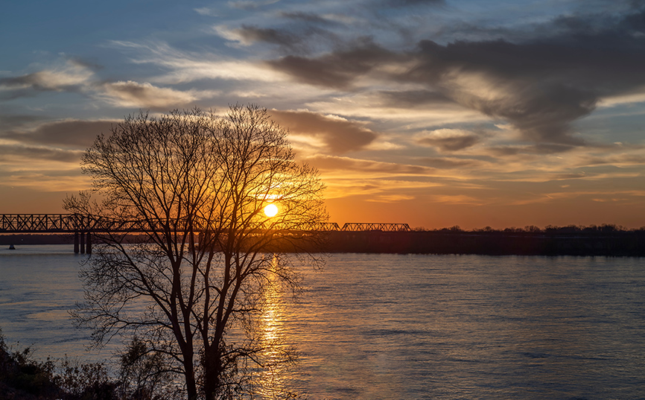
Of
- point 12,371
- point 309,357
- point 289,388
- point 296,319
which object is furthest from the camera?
point 296,319

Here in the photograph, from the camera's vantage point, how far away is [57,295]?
75.8 metres

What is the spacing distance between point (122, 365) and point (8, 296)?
5600 cm

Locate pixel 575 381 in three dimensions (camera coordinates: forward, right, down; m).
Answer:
(34.07, 15.96, 11.48)

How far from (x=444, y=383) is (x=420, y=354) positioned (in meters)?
7.26

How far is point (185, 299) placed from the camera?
5894 centimetres

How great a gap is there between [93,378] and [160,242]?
7.63 m

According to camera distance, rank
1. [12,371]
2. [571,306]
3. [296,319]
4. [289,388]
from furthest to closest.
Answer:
[571,306], [296,319], [289,388], [12,371]

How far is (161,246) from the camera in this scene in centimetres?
2969

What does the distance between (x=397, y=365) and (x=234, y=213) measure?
15.8 m

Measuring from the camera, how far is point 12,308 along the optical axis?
2413 inches

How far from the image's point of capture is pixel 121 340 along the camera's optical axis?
46756mm

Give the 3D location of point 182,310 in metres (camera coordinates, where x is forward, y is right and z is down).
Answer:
(29.97, -7.76, 6.17)

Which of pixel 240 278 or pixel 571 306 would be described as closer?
pixel 240 278

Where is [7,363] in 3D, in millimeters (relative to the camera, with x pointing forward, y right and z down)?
(28176, -16474, 8521)

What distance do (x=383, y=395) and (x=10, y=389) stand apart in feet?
61.2

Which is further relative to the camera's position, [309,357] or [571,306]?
[571,306]

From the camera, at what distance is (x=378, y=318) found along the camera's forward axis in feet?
187

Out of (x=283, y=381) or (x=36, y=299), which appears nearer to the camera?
(x=283, y=381)

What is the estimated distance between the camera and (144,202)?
31.5m

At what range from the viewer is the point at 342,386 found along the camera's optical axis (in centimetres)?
3168

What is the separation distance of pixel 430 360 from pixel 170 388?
17.9 meters

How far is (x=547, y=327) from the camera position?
53.0 m
